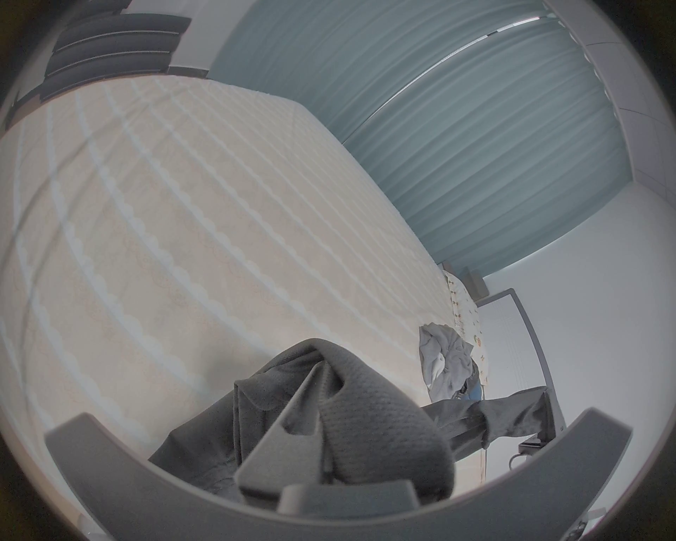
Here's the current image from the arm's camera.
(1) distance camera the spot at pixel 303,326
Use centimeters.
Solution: ~25.7 cm.
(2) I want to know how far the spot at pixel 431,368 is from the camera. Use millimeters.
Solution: ~439 mm.
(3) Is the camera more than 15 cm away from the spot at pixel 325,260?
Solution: Yes.
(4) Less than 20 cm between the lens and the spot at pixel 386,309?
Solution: No.
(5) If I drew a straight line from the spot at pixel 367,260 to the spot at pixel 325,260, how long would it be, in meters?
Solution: ~0.163 m.
